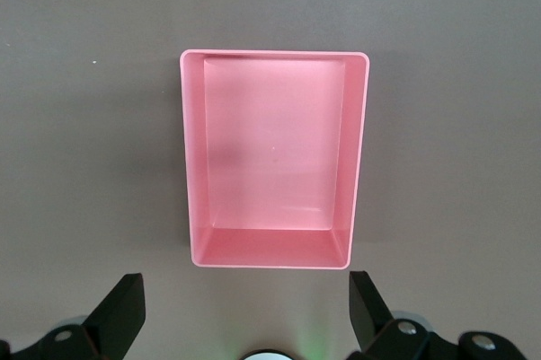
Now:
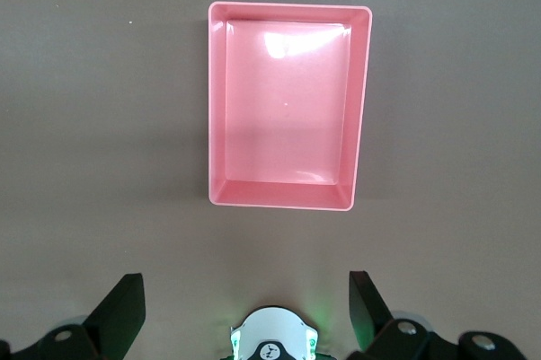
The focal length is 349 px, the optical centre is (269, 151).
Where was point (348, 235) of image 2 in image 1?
[343, 279]
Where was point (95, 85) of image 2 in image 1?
[60, 132]
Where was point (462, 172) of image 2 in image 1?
[464, 214]
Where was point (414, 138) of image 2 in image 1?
[414, 180]
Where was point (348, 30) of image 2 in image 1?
[341, 68]
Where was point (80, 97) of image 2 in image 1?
[44, 145]
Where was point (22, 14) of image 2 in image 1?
out of view
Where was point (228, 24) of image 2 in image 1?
[206, 65]
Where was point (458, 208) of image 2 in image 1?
[460, 250]
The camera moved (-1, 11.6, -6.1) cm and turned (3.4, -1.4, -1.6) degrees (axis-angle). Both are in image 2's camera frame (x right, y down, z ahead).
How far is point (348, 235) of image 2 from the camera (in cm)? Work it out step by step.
Match in image 1: (343, 279)
Lens distortion: small
With the camera's turn undone = (343, 279) rotated by (-3.4, 1.4, 1.6) degrees = (350, 306)
Disparity in y = 306 - 235 = 71 px
Pixels from centre = 306 - 151 = 155 px
Depth = (focal length * move down - pixels from centre * move ahead) / disparity = (349 * 11.6 - 155 * (-6.1)) / 71 = (4048.4 - (-945.5)) / 71 = 4993.9 / 71 = 70.3 cm
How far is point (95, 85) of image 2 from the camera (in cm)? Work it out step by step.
Match in image 1: (60, 132)
Lens distortion: small
With the camera's turn undone = (60, 132) rotated by (-3.4, 1.4, 1.6) degrees = (72, 147)
Disparity in y = 147 - 85 = 62 px
Pixels from centre = 147 - 151 = -4 px
Depth = (focal length * move down - pixels from centre * move ahead) / disparity = (349 * 11.6 - (-4) * (-6.1)) / 62 = (4048.4 - 24.4) / 62 = 4024 / 62 = 64.9 cm
